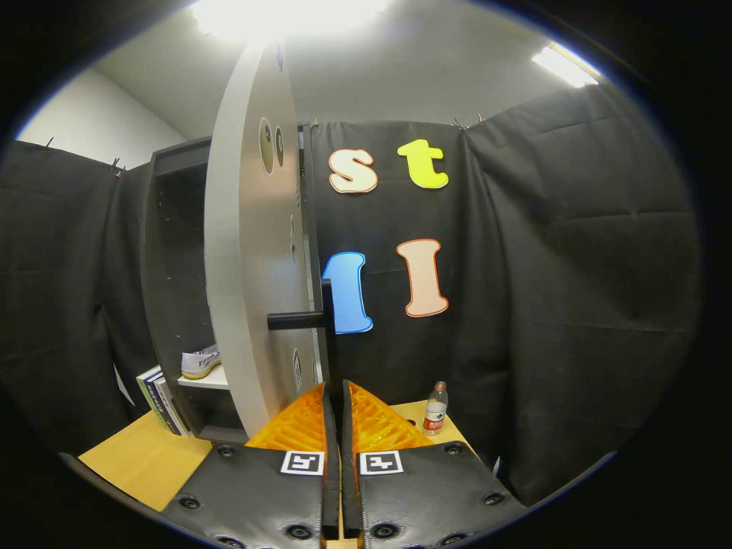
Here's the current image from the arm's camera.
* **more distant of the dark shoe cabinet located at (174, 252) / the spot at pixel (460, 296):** spot at pixel (460, 296)
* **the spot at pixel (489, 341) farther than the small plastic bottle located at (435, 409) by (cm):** 26.7
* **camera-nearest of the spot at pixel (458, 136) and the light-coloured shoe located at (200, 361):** light-coloured shoe located at (200, 361)
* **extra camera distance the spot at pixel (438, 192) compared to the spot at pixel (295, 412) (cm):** 79.4
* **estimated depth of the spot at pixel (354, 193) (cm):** 84.1
